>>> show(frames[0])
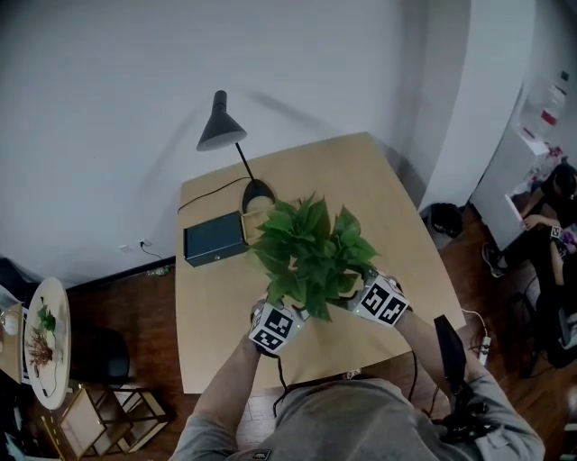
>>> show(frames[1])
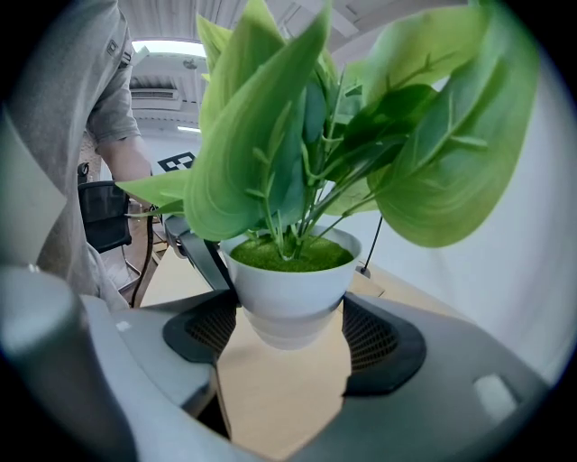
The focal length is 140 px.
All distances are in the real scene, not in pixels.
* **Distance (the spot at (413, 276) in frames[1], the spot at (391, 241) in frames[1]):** 216 mm
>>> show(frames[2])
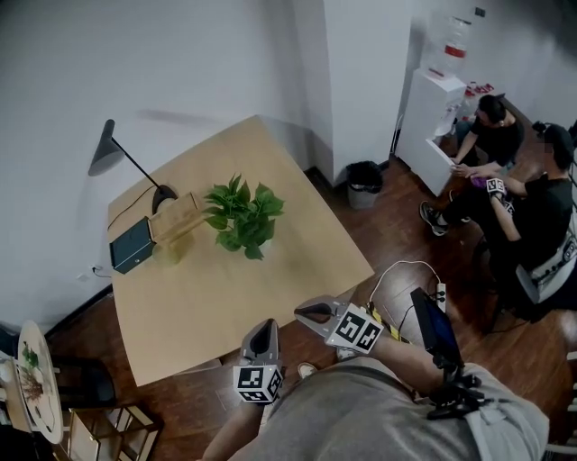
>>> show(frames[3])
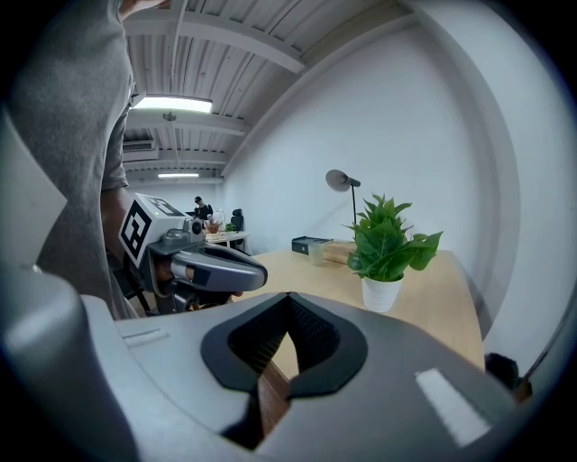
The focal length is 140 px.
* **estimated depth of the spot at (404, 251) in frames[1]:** 570 mm
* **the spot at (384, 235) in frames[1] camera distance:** 670 mm
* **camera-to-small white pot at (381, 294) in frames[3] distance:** 255 mm
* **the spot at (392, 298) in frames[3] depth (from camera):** 258 mm
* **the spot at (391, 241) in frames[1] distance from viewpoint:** 637 mm
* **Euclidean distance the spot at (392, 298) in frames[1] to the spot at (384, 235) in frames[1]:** 374 mm
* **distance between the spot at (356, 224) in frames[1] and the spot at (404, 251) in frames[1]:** 331 mm
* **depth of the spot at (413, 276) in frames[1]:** 511 mm
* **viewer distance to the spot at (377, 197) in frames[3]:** 341 mm
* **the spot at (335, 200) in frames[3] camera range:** 1178 mm
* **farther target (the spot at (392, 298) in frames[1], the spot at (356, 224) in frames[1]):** the spot at (356, 224) in frames[1]
